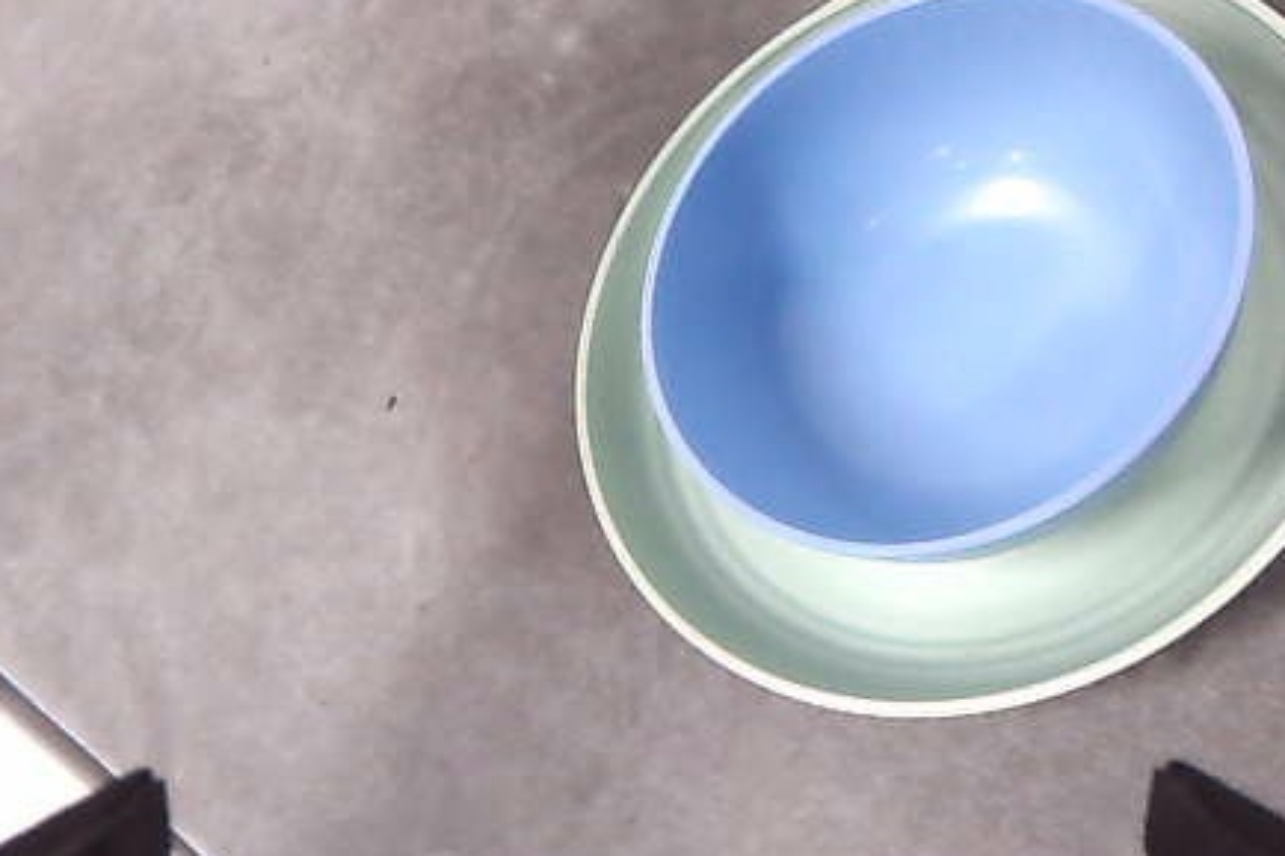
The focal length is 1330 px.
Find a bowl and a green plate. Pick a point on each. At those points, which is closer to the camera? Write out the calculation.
Bowl: pixel (945, 276), depth ≈ 34.9 cm
Green plate: pixel (1025, 623), depth ≈ 31.0 cm
Compare the depths: 31.0 < 34.9
Closer to the camera: green plate
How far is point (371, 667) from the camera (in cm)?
40.7
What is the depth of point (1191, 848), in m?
0.11
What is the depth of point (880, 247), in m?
0.36
